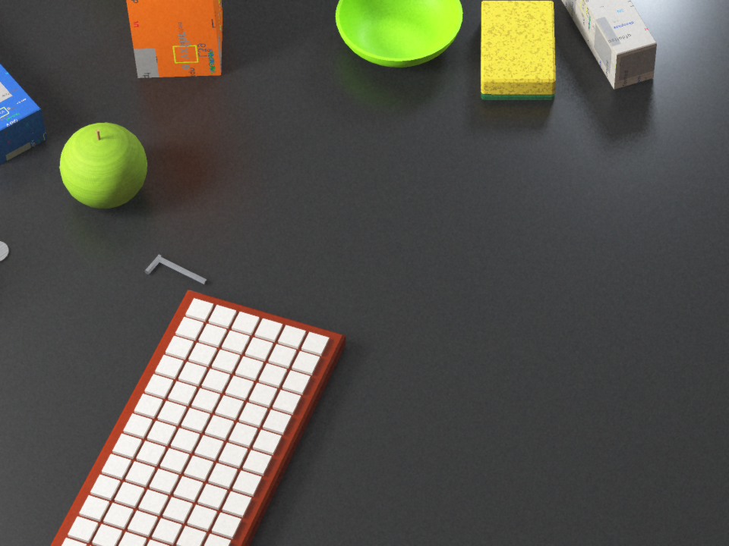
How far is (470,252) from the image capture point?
1.86m

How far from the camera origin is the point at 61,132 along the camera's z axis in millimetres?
1946

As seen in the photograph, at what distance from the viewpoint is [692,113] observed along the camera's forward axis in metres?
1.94

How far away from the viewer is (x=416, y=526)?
1702mm

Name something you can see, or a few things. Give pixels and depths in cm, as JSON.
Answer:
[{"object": "bowl", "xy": [399, 29], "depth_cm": 200.2}]

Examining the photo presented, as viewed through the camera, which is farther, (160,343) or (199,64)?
(199,64)

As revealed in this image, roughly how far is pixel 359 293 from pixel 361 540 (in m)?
0.22

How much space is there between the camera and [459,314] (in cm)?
181.9

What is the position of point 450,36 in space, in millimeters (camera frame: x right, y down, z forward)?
(72, -198, 1978)

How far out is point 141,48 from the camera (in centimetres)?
195.2

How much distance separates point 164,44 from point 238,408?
357 millimetres

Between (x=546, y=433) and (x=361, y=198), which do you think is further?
(x=361, y=198)

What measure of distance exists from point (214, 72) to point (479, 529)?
493mm

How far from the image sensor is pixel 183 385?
1.76 metres

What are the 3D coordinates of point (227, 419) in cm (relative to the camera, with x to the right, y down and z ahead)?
(-10.1, 10.8, 174.4)

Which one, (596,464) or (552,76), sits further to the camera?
(552,76)

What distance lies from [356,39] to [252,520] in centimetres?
48.3

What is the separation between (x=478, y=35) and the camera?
2.00 m
